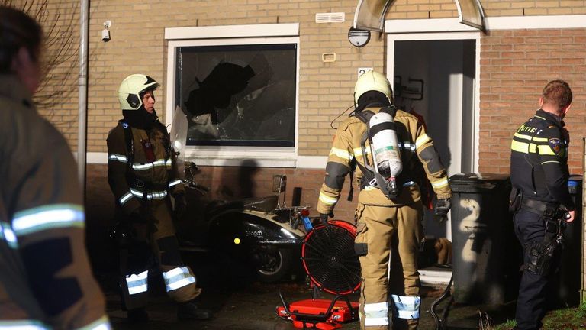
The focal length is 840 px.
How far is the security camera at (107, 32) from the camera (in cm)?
1091.4
